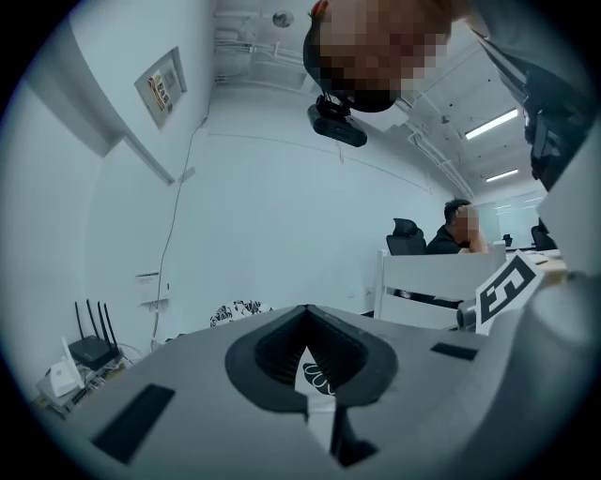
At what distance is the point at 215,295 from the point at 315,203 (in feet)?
3.630

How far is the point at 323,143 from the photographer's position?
51.00 inches

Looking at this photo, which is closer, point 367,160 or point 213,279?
point 213,279

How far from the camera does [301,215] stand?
118.3 cm

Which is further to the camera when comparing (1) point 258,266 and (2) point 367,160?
(2) point 367,160

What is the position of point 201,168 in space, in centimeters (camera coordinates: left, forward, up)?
(79.5, 91.4, 55.8)

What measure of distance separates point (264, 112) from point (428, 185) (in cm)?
301.4

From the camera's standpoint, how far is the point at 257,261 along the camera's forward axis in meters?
1.042

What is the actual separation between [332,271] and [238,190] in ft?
3.496

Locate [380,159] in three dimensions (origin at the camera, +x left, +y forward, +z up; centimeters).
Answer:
(-103.2, 158.6, 104.1)

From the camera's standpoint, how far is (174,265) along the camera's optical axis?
80.8 cm

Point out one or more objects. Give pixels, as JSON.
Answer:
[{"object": "person", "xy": [460, 230]}]

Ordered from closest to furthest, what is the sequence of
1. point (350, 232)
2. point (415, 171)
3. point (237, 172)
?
1. point (237, 172)
2. point (350, 232)
3. point (415, 171)

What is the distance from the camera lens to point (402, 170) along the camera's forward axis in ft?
5.788

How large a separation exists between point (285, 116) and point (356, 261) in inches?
64.09

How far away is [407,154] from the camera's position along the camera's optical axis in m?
1.870

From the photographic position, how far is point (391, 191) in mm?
1618

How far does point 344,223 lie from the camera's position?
1.332 meters
